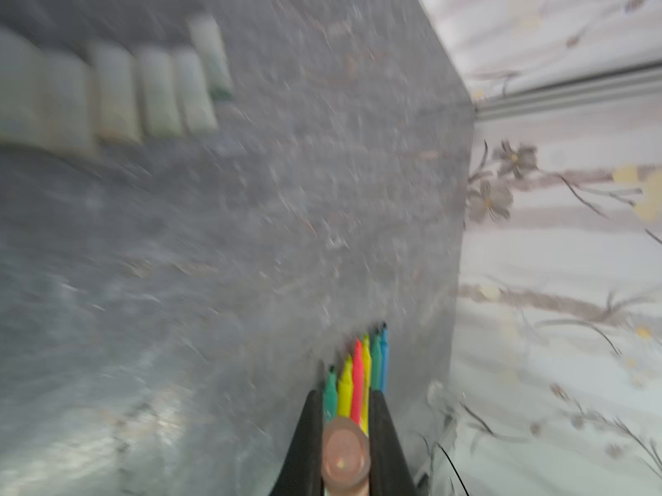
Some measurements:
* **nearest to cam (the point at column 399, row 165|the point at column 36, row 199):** the point at column 36, row 199
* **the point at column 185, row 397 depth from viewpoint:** 18 cm
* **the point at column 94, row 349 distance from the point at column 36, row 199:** 7 cm
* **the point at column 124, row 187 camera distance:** 14 cm
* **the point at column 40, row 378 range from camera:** 13 cm
